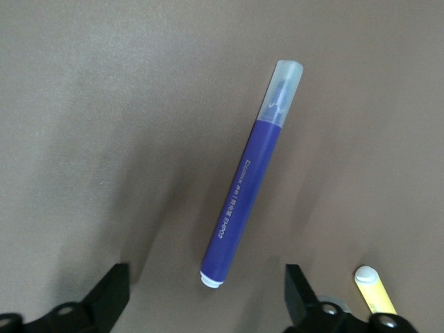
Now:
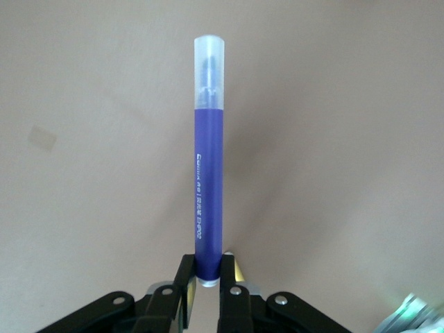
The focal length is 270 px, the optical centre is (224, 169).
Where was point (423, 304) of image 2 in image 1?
out of view
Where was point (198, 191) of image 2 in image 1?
moved
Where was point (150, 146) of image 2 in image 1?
[172, 16]
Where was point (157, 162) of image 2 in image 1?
[197, 60]
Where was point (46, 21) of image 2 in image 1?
out of view
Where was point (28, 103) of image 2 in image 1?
out of view
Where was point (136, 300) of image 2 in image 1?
on the gripper
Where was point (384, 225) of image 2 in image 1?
out of view
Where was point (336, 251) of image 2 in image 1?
out of view
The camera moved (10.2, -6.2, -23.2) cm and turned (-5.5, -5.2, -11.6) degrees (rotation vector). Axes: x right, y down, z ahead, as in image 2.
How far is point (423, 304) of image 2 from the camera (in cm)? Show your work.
Same point in image 1: out of view, so can't triangulate
Depth by eye ≈ 49.7 cm
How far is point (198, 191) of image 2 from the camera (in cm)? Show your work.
Same point in image 1: it moved, so can't triangulate
Depth by eye ≈ 14.1 cm
